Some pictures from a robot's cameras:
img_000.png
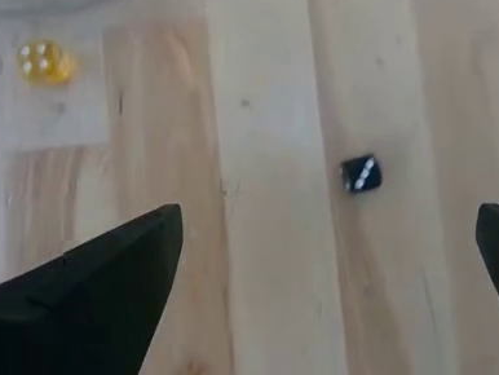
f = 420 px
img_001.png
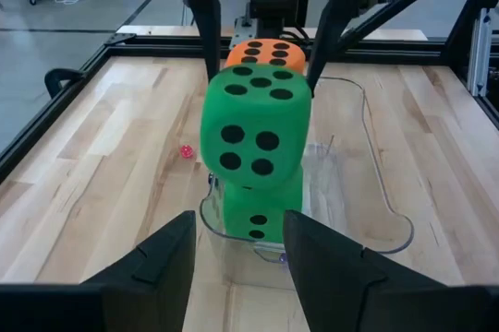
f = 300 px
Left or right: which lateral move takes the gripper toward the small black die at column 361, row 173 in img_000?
right

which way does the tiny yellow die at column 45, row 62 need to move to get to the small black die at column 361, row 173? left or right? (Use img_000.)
right

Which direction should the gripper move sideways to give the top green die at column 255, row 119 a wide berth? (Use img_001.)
left

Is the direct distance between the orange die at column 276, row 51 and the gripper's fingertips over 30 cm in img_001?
Nope

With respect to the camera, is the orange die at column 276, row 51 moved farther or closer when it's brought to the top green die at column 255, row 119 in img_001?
closer

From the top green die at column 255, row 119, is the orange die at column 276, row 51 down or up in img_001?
up

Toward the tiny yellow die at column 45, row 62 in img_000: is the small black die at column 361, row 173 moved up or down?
up

